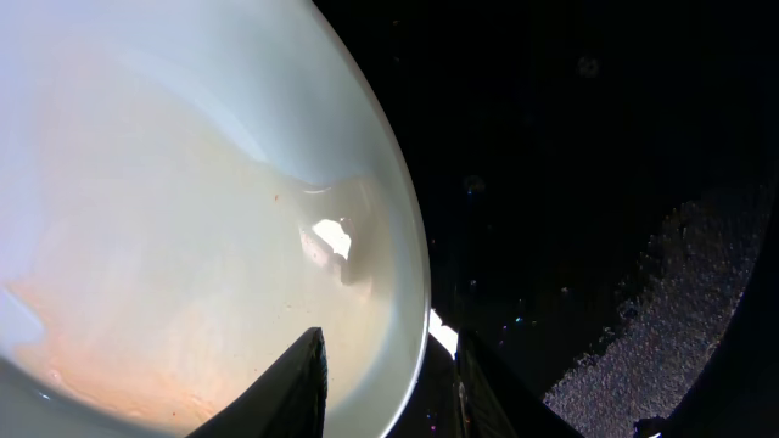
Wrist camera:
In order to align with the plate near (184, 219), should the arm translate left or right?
Left.
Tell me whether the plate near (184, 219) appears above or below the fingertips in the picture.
Above.
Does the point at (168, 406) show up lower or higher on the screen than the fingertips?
Lower.
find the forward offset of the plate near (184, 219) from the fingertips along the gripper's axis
3.1 centimetres.
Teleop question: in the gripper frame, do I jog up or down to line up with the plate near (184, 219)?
Up.
